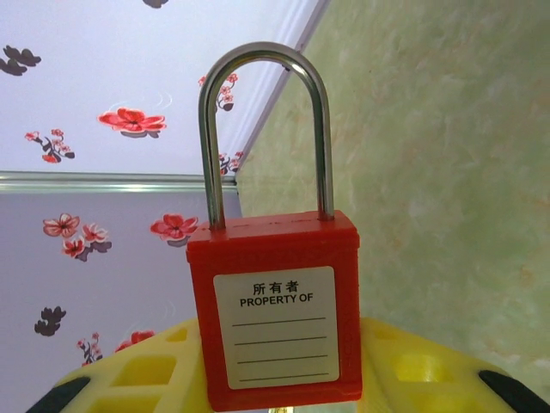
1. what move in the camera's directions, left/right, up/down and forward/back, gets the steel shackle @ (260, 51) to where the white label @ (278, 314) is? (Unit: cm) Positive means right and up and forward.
+0.4, -5.8, +0.6
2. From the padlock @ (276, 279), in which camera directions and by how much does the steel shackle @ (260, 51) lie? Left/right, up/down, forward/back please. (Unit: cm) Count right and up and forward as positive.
-0.3, +4.9, -0.4
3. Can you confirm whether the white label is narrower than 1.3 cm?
No.
